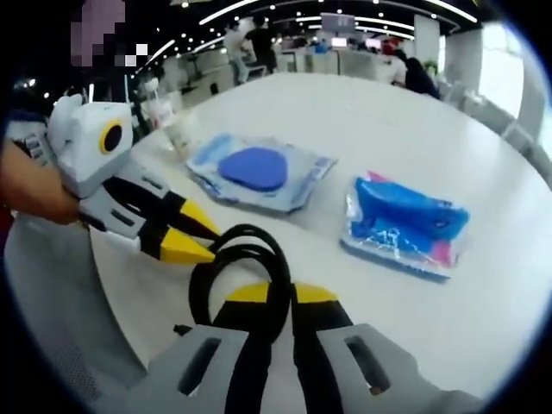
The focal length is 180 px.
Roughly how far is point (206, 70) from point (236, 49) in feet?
7.446

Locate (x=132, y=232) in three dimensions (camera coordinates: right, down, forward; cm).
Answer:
(-11.4, 2.2, 10.7)

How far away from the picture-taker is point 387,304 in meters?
0.120

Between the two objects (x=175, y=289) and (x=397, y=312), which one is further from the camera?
(x=175, y=289)

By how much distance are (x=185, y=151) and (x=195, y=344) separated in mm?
332

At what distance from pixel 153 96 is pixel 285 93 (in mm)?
431

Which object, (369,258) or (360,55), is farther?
(360,55)

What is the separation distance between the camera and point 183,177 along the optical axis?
280mm

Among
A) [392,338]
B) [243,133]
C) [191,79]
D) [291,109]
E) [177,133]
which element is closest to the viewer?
[392,338]

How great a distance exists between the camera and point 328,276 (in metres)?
0.148

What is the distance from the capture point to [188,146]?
0.300 meters

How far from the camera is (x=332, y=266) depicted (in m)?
0.154

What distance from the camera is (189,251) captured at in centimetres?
13.1

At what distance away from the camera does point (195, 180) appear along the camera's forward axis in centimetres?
26.8

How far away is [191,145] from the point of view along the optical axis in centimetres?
30.3

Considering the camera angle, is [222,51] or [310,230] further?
[222,51]

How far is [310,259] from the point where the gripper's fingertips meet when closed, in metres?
0.038

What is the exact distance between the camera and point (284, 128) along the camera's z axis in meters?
0.349

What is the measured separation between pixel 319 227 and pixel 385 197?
0.242ft

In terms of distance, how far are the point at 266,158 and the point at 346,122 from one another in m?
0.209

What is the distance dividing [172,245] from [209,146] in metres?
0.210

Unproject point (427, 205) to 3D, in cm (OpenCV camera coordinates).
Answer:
(14.2, 0.2, 13.5)

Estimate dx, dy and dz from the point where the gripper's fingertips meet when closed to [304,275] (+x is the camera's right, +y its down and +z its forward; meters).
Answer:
(0.010, 0.008, 0.025)

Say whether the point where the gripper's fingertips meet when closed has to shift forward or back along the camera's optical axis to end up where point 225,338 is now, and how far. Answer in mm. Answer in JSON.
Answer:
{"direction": "back", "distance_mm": 77}

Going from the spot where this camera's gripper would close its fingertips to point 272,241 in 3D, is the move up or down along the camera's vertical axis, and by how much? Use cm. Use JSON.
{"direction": "up", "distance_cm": 2.2}

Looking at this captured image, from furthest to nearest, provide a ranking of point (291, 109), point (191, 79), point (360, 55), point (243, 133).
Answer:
point (191, 79), point (360, 55), point (291, 109), point (243, 133)

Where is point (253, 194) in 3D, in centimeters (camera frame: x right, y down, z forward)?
(-3.2, -1.1, 22.1)
